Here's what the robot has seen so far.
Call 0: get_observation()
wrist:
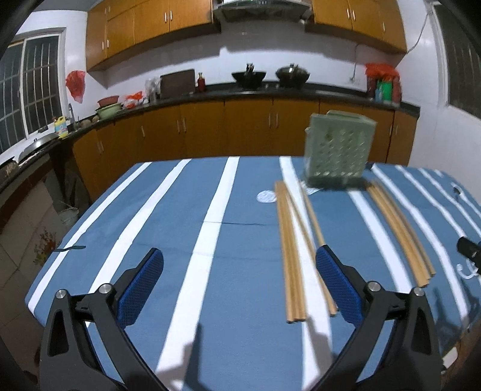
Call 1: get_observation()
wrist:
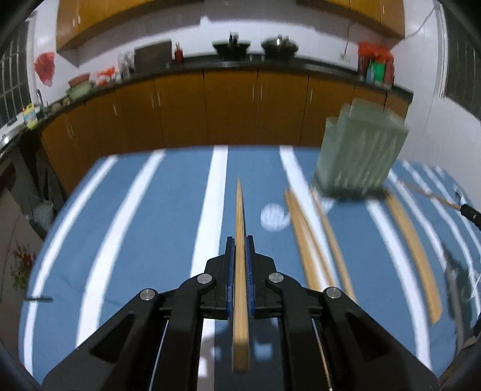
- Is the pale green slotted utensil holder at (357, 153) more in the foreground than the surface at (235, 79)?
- Yes
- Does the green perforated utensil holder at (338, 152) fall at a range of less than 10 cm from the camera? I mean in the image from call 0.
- No
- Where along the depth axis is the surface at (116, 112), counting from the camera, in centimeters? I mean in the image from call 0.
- 161.7 cm
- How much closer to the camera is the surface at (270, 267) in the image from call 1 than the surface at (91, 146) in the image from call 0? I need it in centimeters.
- 112.3 cm
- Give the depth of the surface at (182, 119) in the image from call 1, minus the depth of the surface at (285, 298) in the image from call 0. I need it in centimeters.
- 114.3 cm
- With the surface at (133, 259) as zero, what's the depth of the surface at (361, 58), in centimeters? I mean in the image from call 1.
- 102.8 cm
